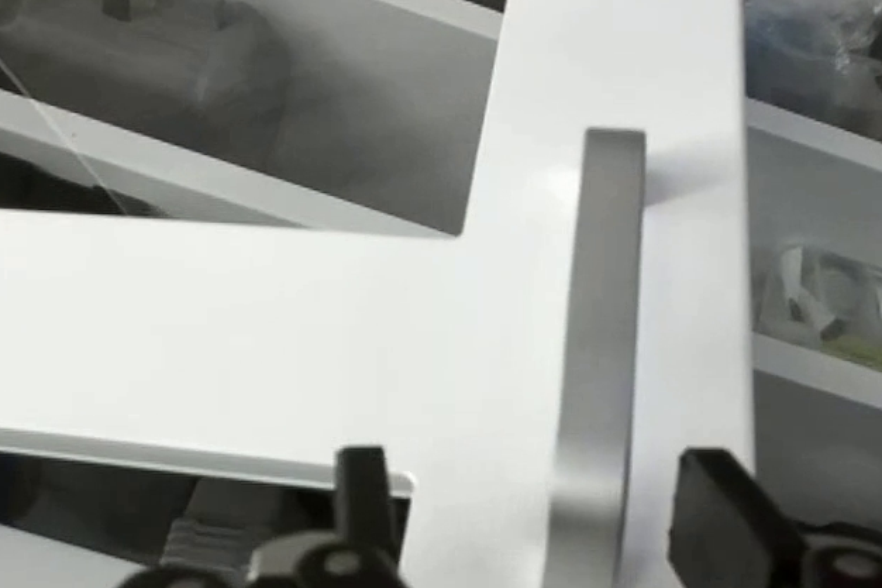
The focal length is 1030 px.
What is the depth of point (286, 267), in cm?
23.4
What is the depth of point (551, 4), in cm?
28.0
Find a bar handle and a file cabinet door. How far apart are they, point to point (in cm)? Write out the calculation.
Bar handle: pixel (603, 368), depth ~ 18.0 cm
File cabinet door: pixel (33, 320), depth ~ 22.9 cm
Offset across the image ~ 11.5 cm
Depth offset = 22.9 - 18.0 = 4.9 cm
Distance = sqrt(offset across the image**2 + depth offset**2) = sqrt(11.5**2 + 4.9**2) = 12.5 cm
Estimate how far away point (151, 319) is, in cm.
22.7
